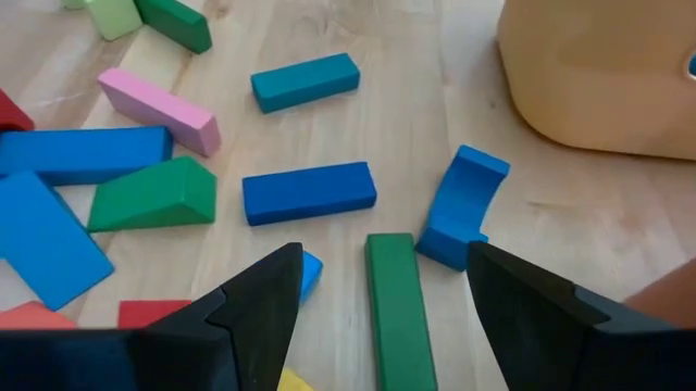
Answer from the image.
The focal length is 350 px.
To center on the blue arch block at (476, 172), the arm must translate right.
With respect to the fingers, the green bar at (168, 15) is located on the left.
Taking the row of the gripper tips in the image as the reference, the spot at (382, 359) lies below it.
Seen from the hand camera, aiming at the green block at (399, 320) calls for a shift down.
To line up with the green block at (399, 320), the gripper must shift right.
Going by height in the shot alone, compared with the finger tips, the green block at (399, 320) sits lower.
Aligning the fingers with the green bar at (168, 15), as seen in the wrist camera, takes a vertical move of 8.8 cm up.
